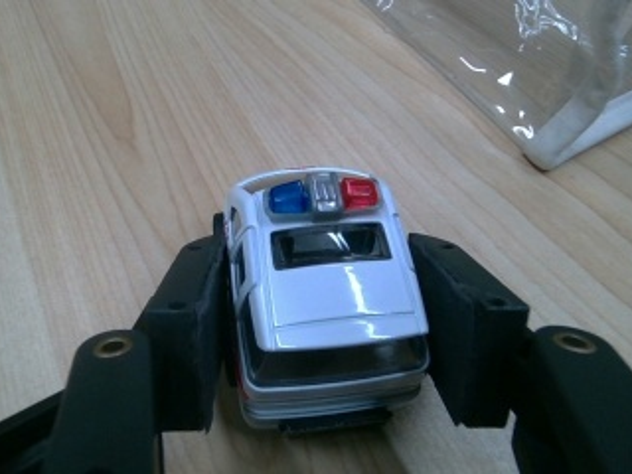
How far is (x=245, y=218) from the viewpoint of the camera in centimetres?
8.1

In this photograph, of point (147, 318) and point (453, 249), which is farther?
point (453, 249)

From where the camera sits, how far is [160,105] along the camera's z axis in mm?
150

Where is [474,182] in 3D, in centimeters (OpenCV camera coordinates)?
(5.0, -1.7, 14.1)

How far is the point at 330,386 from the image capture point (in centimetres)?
7.2

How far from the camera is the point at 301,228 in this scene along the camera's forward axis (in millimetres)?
81

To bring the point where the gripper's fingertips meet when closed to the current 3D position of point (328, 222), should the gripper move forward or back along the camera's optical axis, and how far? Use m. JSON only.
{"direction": "back", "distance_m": 0.031}

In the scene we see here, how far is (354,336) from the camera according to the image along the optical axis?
69 millimetres

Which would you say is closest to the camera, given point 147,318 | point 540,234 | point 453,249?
point 147,318

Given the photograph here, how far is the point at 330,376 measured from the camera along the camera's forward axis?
0.240ft

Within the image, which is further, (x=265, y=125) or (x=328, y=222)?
(x=265, y=125)

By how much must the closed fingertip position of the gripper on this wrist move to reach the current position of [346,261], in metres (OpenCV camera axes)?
(0.006, -0.002, -0.036)

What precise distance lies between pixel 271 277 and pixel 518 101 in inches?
5.22

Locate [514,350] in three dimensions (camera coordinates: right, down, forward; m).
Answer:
(0.032, 0.018, 0.071)

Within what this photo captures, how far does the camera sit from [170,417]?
6.9 centimetres

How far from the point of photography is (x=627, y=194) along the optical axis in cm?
14.2

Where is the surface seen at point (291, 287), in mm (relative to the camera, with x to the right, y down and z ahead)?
(-4, 8, 72)

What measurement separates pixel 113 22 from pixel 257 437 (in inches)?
6.77

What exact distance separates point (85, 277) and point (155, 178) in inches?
1.48

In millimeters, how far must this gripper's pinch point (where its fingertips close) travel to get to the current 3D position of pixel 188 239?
39

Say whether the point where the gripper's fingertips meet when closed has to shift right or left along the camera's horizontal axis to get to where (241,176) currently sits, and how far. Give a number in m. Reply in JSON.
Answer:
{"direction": "left", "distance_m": 0.024}

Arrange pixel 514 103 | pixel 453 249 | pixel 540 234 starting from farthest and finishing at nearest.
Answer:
pixel 514 103
pixel 540 234
pixel 453 249

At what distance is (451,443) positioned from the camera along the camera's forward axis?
3.96 inches

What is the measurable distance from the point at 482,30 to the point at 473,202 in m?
0.091

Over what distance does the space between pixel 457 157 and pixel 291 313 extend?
0.099 meters

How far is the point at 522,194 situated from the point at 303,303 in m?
0.099
